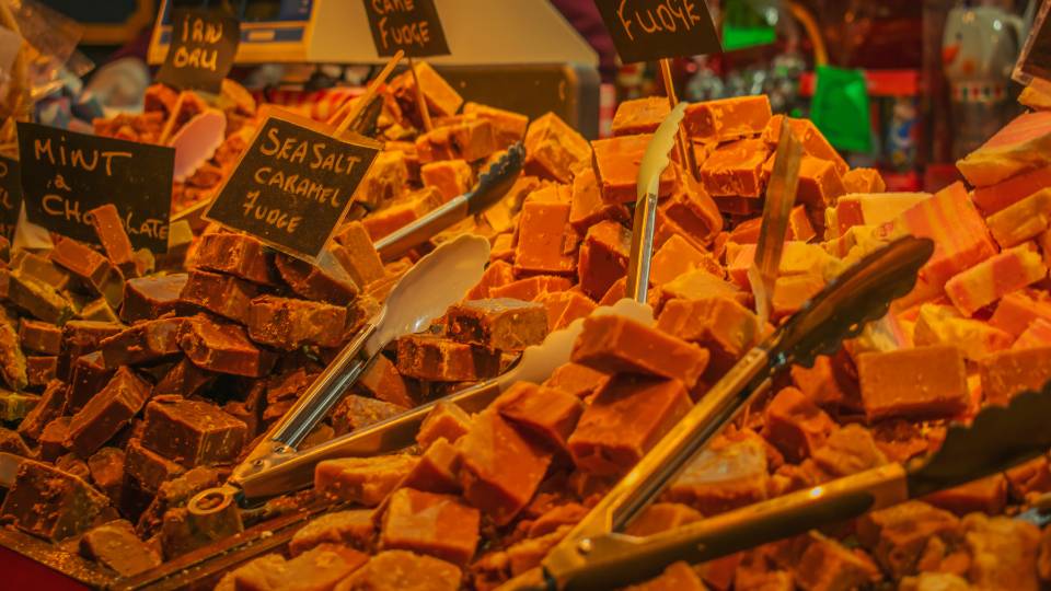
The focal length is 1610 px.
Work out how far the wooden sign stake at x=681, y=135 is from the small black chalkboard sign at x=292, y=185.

18.6 centimetres.

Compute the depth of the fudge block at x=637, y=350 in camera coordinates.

55.7 centimetres.

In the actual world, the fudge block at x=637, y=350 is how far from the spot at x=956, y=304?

14.6 centimetres.

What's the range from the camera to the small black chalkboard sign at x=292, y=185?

72.5 centimetres.

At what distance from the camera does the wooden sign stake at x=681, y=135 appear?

76.9 centimetres.

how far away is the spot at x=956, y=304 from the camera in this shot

62.5 centimetres.

